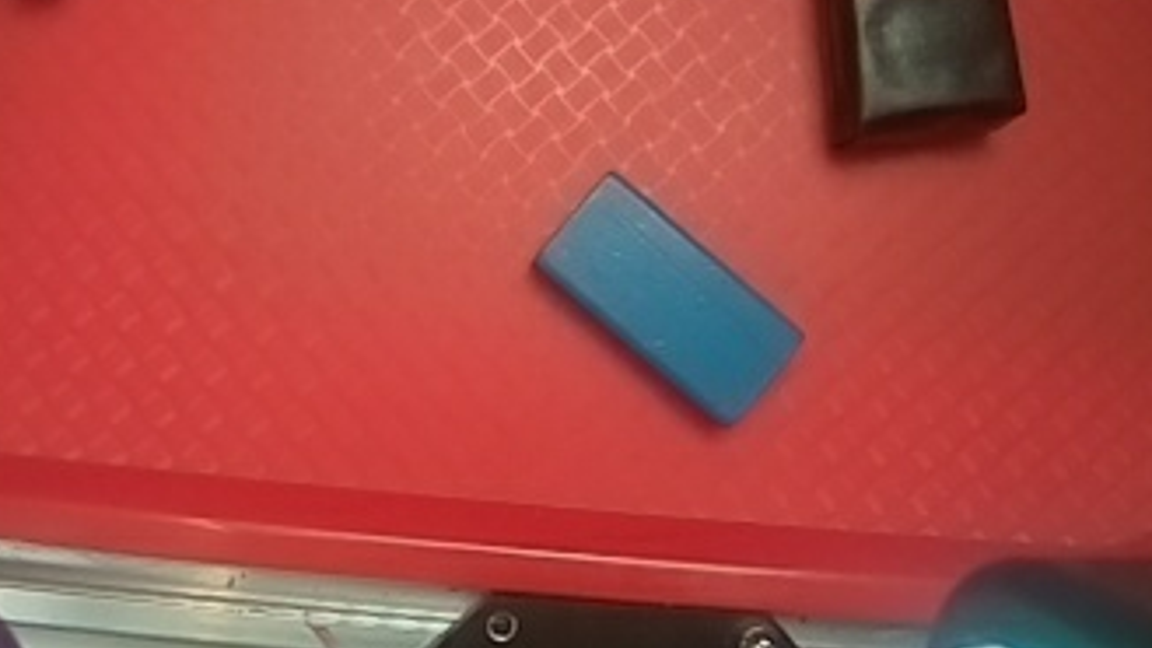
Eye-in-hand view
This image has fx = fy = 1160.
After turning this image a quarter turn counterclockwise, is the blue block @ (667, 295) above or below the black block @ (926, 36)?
Below
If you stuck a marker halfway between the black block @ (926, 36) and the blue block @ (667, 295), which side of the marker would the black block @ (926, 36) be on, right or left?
Right
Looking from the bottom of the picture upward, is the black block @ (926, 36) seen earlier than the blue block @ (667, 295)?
No
